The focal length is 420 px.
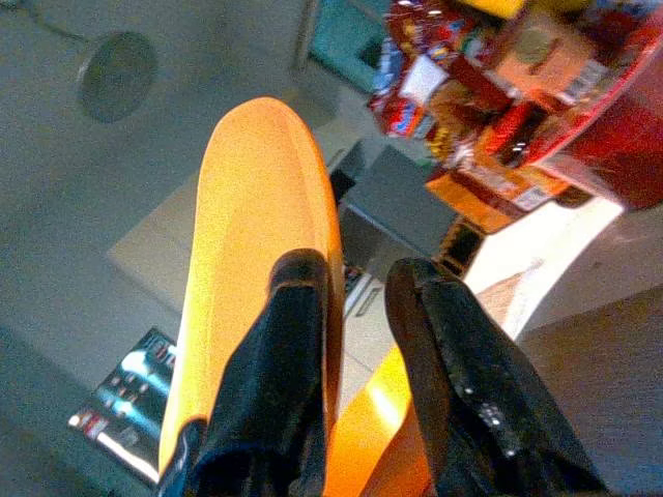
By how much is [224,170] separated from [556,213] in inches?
15.35

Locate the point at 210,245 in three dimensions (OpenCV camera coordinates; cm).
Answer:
(-6.3, 0.1, 21.9)

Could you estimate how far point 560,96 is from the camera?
0.892 ft

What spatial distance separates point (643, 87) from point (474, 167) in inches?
9.24

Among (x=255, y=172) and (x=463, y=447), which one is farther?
(x=255, y=172)

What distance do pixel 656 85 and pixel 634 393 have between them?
0.169 meters

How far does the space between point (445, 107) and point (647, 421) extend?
32.6cm

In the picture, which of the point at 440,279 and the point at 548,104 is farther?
the point at 548,104

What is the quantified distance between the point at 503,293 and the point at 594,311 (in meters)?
0.178

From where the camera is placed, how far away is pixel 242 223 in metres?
0.199

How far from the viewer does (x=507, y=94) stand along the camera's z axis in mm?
382

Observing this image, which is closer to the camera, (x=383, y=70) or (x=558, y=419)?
(x=558, y=419)

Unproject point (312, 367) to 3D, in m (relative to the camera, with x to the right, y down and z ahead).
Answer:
(-0.003, 0.019, 0.064)

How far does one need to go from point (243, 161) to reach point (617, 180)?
247mm

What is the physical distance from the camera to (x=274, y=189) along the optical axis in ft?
0.574

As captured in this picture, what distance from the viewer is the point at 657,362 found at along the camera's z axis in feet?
0.645

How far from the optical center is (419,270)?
0.085 m

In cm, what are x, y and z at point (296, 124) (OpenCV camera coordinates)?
(-1.2, -4.3, 15.0)

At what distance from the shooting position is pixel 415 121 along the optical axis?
477mm

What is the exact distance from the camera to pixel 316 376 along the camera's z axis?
0.206 feet

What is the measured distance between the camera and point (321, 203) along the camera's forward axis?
0.110m

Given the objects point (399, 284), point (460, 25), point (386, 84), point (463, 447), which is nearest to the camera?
point (463, 447)

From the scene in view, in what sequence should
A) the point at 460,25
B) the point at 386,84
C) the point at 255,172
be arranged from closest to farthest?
the point at 255,172, the point at 460,25, the point at 386,84
